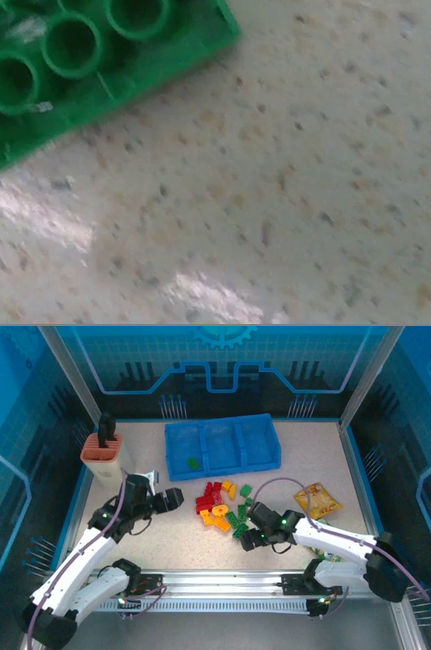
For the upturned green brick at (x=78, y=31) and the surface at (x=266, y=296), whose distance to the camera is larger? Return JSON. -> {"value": "surface at (x=266, y=296)"}
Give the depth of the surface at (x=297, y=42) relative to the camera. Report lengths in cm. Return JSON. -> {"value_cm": 12.4}
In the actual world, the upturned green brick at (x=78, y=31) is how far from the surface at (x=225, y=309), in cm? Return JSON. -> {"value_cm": 7.8}
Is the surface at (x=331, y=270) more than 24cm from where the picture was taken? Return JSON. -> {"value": false}
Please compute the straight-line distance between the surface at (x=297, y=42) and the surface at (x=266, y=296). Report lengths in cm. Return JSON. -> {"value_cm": 6.3}
